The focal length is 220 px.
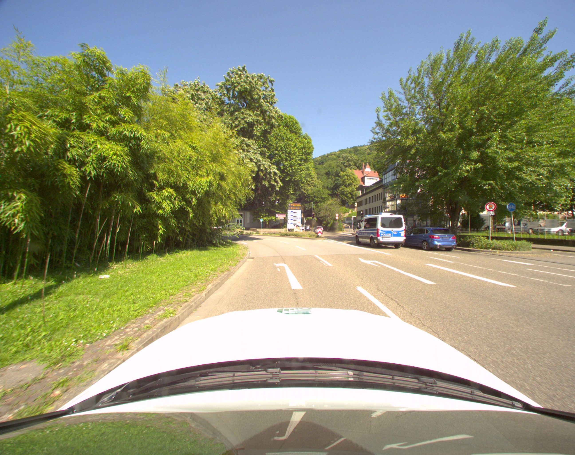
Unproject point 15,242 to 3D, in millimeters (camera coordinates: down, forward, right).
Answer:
(369, 5026, -6441)

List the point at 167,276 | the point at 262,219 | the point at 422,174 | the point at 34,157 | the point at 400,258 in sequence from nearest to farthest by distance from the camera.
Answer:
the point at 34,157 → the point at 167,276 → the point at 400,258 → the point at 422,174 → the point at 262,219

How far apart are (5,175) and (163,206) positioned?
385 cm

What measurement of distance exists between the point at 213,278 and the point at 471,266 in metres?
9.00

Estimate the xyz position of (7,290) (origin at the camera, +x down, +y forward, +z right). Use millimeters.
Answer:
(1274, 4322, -5706)

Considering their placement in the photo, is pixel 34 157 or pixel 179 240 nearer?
pixel 34 157

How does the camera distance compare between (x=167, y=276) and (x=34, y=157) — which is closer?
(x=34, y=157)

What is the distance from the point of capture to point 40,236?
507cm

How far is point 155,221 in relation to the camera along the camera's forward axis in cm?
859

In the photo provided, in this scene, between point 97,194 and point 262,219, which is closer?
point 97,194

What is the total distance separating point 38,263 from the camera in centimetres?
537

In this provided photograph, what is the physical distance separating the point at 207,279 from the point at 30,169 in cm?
405

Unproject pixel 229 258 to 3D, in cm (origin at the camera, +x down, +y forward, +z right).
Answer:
(132, 902, -262)

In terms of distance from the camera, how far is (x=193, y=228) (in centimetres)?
1248

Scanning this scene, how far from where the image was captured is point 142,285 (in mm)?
4978

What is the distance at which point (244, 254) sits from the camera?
10.5 m

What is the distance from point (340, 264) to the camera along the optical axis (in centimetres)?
850

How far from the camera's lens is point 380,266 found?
7.98 m

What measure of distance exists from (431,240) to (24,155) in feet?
60.9

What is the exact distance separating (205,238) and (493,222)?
27.3m

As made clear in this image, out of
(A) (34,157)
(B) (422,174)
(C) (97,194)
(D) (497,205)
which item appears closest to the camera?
(A) (34,157)

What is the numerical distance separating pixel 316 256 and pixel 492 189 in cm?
1369

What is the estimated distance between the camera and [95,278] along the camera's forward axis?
546 cm
